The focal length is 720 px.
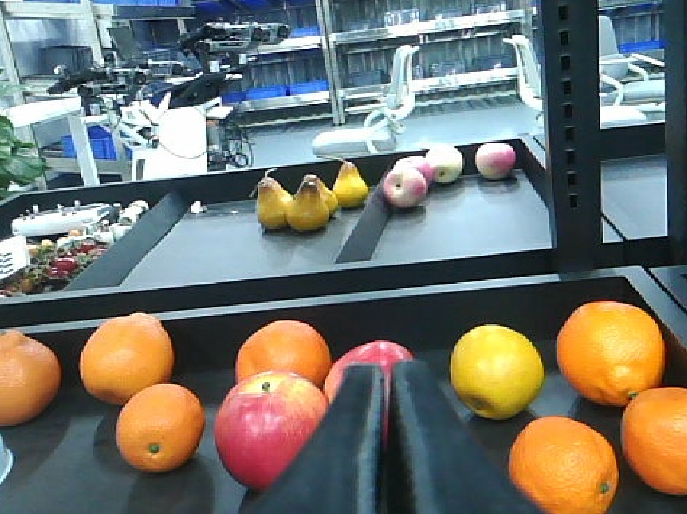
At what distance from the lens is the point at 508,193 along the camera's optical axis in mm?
1350

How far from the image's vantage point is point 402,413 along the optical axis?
9.8 cm

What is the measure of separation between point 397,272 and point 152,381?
1.023 feet

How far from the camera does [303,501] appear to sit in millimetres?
77

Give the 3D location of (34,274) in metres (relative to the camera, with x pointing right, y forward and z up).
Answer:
(-0.485, 1.172, -0.027)

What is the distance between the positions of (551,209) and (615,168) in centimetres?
70.7

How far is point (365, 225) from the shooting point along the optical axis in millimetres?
1198

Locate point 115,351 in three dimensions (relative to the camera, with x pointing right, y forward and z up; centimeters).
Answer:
(-22.7, 73.9, -9.4)

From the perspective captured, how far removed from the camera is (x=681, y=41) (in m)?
0.699

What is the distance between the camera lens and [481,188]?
1.410 m

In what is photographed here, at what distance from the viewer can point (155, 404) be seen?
637mm

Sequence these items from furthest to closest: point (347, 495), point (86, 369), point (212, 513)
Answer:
point (86, 369), point (212, 513), point (347, 495)

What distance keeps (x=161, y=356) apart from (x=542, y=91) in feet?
1.577

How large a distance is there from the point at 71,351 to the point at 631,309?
59.8 cm

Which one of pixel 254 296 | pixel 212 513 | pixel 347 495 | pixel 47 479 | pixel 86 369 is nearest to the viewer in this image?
pixel 347 495

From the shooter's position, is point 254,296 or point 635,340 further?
point 254,296

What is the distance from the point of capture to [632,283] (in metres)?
0.726

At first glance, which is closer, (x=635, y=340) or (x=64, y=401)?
(x=635, y=340)

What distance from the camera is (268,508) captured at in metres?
0.076

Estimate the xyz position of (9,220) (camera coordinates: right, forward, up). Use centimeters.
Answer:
(-70.5, 157.7, 7.8)

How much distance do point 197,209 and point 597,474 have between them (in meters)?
1.193

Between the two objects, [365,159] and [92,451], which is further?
[365,159]

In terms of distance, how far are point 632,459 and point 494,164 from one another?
975 mm
